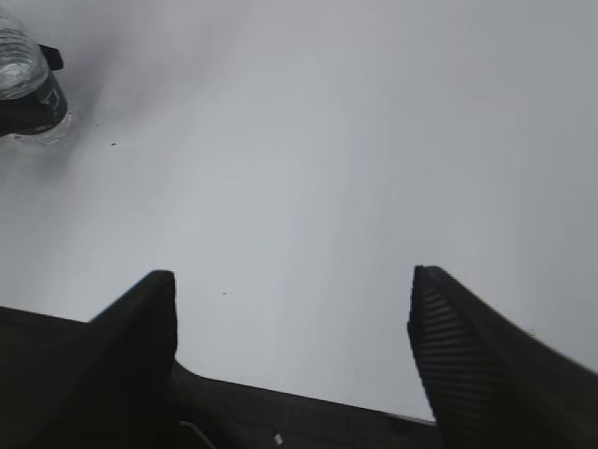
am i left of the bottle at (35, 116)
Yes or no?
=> No
